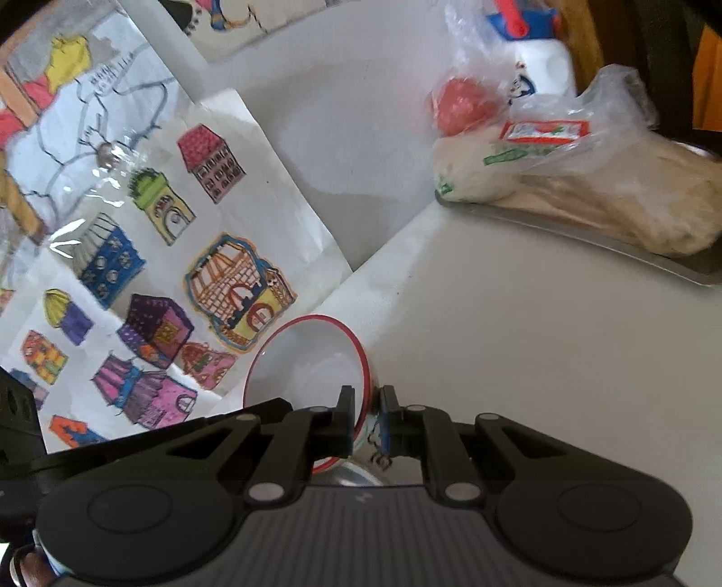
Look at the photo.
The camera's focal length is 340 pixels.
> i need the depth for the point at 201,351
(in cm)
Around 28.9 cm.
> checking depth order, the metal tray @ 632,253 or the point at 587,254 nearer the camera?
The metal tray @ 632,253.
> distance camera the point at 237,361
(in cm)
Around 31.5 cm.
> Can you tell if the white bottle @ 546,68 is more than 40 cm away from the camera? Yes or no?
No.
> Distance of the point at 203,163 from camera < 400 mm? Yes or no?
Yes.
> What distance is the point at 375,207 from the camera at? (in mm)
Around 332 mm.
